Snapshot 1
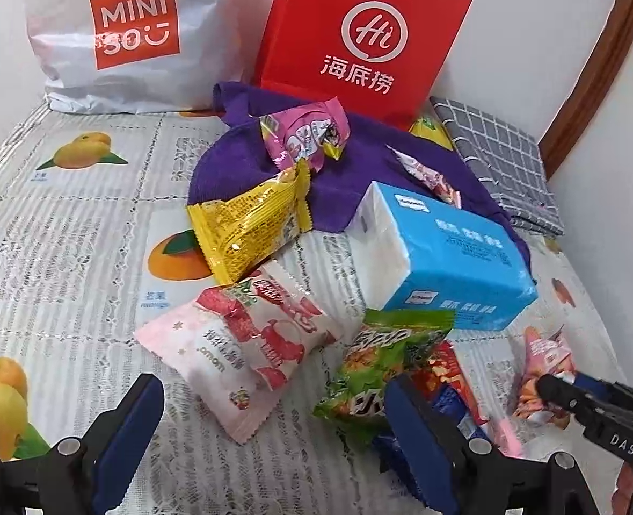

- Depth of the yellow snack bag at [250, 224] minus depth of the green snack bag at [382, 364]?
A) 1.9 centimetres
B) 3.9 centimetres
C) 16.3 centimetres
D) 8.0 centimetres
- B
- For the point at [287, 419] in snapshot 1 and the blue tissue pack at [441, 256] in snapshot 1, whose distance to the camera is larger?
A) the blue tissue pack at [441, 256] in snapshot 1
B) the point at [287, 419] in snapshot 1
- A
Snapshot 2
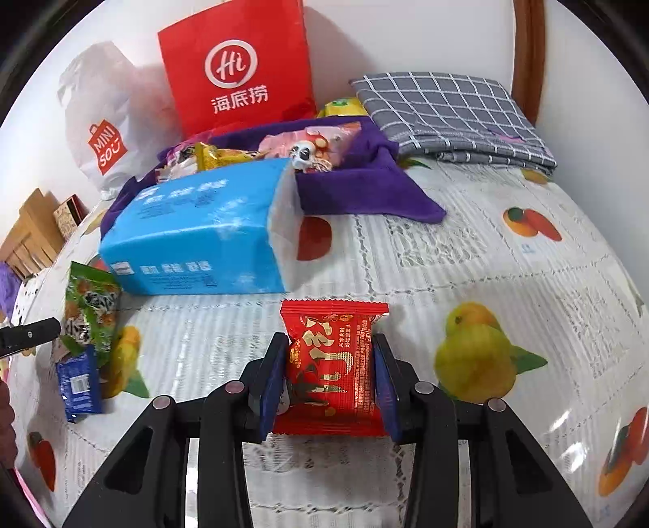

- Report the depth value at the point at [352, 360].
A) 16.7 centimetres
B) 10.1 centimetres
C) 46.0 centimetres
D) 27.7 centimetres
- B
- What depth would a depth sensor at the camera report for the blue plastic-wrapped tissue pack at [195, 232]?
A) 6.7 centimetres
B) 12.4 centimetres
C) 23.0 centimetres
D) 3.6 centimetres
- B
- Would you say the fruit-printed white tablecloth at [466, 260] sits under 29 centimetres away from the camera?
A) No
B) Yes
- B
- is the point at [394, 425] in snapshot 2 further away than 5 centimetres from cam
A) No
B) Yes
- B
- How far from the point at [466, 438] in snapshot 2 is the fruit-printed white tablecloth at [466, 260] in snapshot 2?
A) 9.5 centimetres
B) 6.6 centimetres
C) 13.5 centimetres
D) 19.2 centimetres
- C
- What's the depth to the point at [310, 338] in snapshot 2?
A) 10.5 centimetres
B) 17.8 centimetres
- A
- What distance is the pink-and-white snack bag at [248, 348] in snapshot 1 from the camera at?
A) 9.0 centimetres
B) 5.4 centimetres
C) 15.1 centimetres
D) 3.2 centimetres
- C
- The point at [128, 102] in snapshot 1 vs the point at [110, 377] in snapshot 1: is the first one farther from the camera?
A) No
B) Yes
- B
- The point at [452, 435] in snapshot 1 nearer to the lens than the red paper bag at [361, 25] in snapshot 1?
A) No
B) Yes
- B
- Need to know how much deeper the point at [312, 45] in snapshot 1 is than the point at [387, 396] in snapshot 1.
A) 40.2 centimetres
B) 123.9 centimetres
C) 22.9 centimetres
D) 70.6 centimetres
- C
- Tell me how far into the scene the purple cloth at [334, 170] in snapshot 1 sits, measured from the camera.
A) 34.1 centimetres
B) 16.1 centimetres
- A
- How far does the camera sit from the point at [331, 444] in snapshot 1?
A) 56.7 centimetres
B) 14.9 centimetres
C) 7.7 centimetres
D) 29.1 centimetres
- B
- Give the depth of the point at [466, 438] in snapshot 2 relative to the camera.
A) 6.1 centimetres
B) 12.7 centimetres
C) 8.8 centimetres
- A
